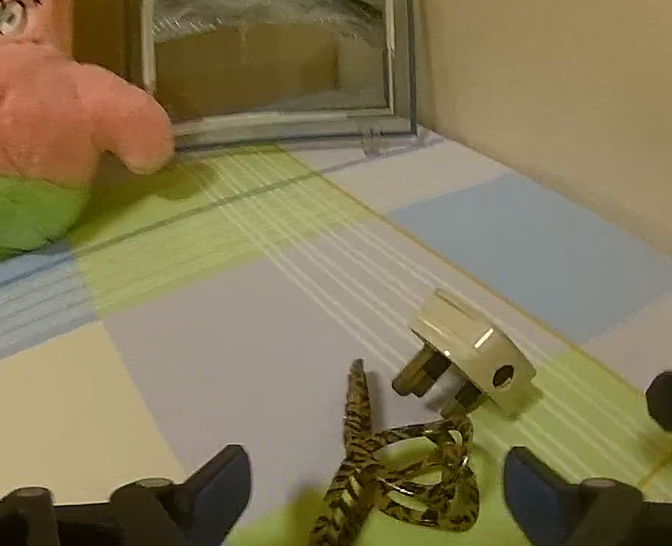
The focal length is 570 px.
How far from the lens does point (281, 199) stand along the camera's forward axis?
1.181 ft

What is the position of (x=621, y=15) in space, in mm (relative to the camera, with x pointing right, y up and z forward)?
(162, 155, 277)

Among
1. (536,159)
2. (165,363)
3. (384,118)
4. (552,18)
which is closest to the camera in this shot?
(165,363)

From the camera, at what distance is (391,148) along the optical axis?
0.418 m

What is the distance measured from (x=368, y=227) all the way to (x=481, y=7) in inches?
7.39

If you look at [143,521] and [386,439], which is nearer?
[143,521]

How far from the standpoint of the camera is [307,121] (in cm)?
41.3

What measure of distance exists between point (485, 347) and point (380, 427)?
54 mm

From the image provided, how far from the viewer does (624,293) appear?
270 millimetres

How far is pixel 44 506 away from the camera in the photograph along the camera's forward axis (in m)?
0.082

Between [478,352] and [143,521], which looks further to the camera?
[478,352]

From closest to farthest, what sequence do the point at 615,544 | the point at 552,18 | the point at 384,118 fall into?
the point at 615,544 → the point at 552,18 → the point at 384,118

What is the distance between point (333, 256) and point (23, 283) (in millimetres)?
185

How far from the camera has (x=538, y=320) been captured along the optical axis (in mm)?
258

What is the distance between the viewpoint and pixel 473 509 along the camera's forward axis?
177mm

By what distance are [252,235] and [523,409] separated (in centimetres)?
18.4

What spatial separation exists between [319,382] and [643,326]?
0.160 metres

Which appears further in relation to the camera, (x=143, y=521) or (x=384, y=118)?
(x=384, y=118)

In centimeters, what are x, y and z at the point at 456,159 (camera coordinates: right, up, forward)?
(8.6, 8.3, 39.9)

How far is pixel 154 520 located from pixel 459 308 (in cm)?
14.4

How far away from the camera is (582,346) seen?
24.2 cm

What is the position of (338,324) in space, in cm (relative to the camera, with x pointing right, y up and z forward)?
(0.1, -2.4, 26.2)

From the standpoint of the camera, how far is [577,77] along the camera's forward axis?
0.322 m
